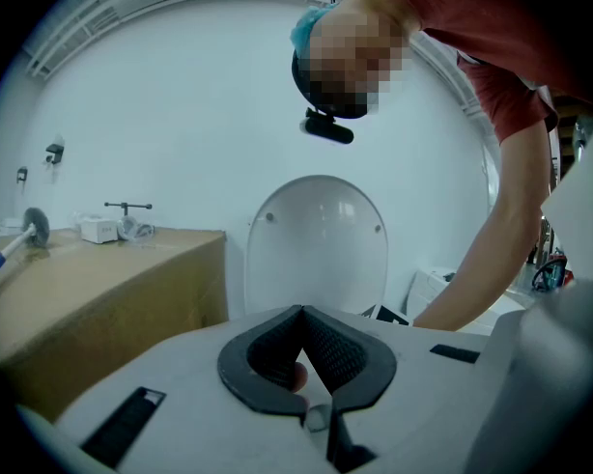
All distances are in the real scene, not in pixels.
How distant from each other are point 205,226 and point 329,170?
1.667 feet

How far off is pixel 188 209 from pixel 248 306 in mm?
398

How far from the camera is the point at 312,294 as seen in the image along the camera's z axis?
0.317m

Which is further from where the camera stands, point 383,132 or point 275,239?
point 383,132

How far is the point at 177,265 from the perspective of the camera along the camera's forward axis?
18.4cm

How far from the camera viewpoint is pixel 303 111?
48.0 centimetres

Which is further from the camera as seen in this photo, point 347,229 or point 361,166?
point 361,166

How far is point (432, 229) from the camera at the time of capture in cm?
73.1

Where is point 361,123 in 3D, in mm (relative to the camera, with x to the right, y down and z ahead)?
(306, -537, 544)

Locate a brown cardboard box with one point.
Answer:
(101, 288)

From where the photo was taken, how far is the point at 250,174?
471mm

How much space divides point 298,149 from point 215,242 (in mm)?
436

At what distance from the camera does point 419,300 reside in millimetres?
590

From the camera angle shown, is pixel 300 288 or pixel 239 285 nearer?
pixel 300 288

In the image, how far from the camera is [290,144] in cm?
48.8

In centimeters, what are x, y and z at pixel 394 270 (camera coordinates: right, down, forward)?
(51.8, 18.1, 67.7)

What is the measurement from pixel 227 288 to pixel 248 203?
32.3 centimetres

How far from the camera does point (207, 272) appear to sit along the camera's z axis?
1.023 feet
